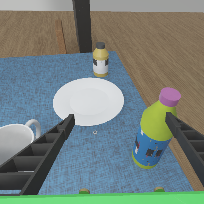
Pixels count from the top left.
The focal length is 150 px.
Question: Which ways, and how much each, should the gripper shift so its fingertips land on the bottle at pixel column 155, row 130? Roughly is fine.
Answer: Right 6cm, down 6cm, forward 6cm

Question: Which ways, and how much each, should the gripper shift so its fingertips land on the mug at pixel column 8, row 142? Roughly is fine.
Answer: Left 22cm, down 11cm, forward 11cm

Question: Which ways, and how much each, should the gripper shift so its fingertips land on the nut at pixel column 95, row 131? Roughly is fine.
Answer: Left 6cm, down 14cm, forward 19cm

